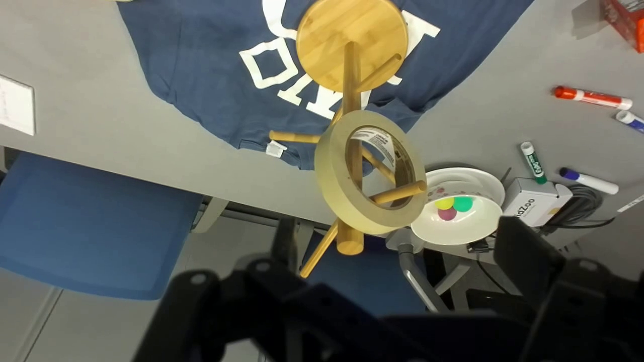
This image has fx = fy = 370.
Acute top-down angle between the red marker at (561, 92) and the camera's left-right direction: 10°
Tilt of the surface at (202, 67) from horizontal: 1°
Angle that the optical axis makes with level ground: 40°
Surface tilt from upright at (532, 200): 86°
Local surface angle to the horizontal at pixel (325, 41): 2°
